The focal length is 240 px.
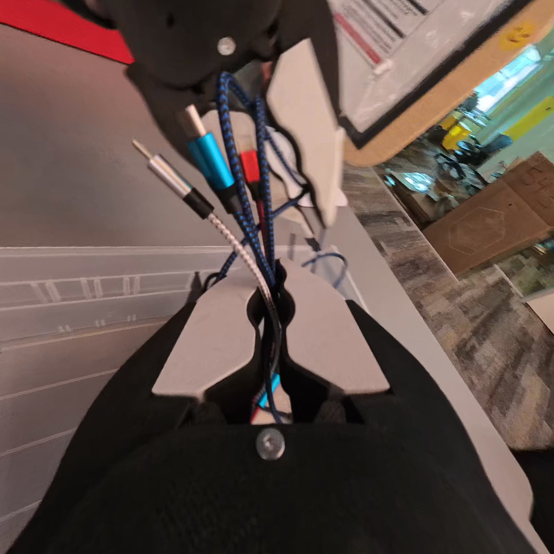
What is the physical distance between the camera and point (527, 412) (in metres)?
1.753

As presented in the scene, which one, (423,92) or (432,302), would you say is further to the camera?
(432,302)

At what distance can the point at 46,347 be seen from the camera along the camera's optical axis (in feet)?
0.608

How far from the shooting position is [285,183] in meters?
0.135

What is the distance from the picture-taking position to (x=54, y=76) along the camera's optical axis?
0.324 metres

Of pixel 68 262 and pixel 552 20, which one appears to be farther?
pixel 552 20

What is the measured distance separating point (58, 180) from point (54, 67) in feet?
0.712

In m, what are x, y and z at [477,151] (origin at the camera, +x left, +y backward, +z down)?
(-3.620, -4.388, -2.272)

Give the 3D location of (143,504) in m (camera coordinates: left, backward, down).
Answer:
(0.023, -0.042, 0.040)

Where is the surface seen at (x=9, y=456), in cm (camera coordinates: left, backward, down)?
(17.2, -15.3, 11.6)

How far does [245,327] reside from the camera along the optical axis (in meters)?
0.084

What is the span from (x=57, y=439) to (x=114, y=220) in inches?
8.05

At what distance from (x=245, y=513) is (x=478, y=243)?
2.760 metres

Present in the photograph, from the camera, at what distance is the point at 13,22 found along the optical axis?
32.5cm

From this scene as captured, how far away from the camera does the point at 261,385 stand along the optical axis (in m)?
0.082

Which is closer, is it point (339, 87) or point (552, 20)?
point (339, 87)

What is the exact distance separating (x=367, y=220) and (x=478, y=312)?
131.7 cm

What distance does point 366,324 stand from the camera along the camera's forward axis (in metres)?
0.086

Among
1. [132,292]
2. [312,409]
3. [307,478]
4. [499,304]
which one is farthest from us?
[499,304]

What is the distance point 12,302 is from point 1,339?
0.176 ft

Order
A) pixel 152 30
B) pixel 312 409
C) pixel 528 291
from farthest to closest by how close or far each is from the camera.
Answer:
1. pixel 528 291
2. pixel 152 30
3. pixel 312 409

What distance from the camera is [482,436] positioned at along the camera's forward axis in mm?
371

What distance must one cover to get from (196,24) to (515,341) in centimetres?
317.9
